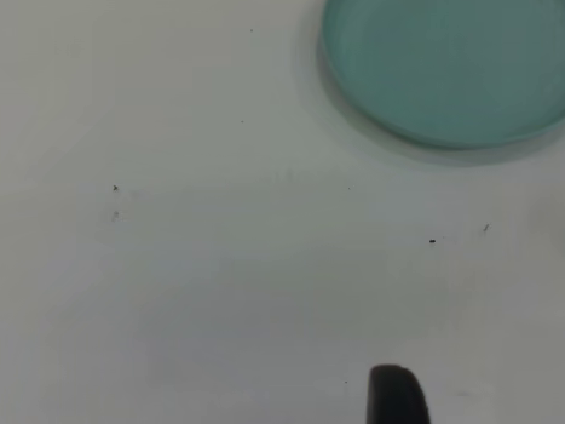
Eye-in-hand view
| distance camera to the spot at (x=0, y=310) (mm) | 458 |
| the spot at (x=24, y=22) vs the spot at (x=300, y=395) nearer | spot at (x=300, y=395) |
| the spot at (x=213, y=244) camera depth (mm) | 473 |
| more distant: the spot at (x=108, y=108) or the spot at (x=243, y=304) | spot at (x=108, y=108) |
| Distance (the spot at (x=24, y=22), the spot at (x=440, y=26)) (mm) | 311 |
